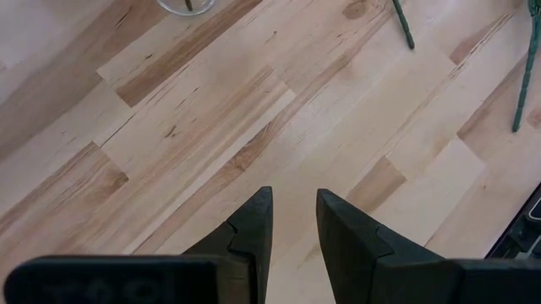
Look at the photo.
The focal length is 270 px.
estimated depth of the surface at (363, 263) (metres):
0.067
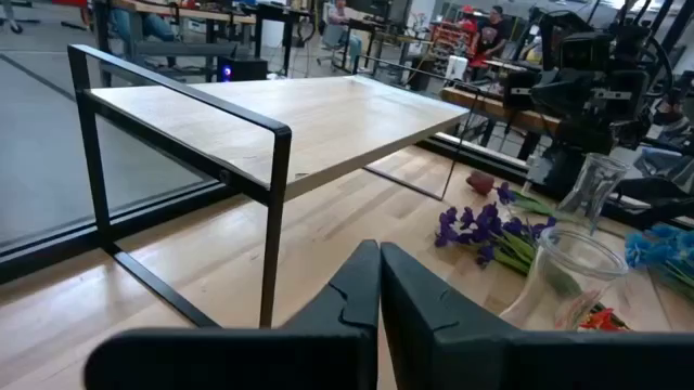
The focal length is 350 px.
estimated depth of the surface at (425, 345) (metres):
0.064
